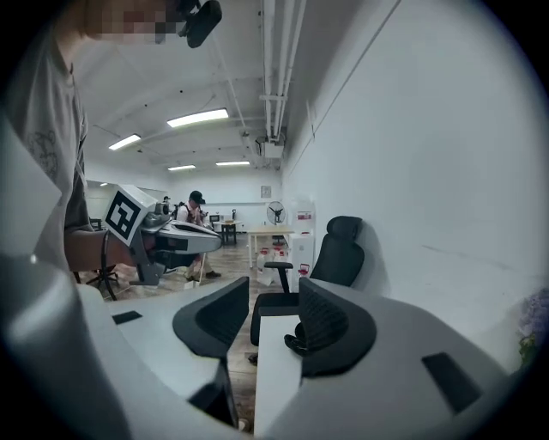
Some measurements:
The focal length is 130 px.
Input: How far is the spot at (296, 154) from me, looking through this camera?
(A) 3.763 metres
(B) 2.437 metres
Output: (B) 2.437 metres
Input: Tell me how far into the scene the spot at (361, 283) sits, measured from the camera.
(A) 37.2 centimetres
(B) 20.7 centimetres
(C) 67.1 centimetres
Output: (C) 67.1 centimetres
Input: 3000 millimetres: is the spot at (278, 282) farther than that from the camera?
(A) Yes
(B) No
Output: (B) No
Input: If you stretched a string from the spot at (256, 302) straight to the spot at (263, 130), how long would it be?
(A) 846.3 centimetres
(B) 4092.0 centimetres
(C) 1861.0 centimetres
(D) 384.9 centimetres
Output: (D) 384.9 centimetres
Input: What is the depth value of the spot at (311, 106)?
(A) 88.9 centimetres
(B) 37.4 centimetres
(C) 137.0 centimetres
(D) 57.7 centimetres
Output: (C) 137.0 centimetres
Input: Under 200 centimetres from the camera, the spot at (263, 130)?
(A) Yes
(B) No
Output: (B) No
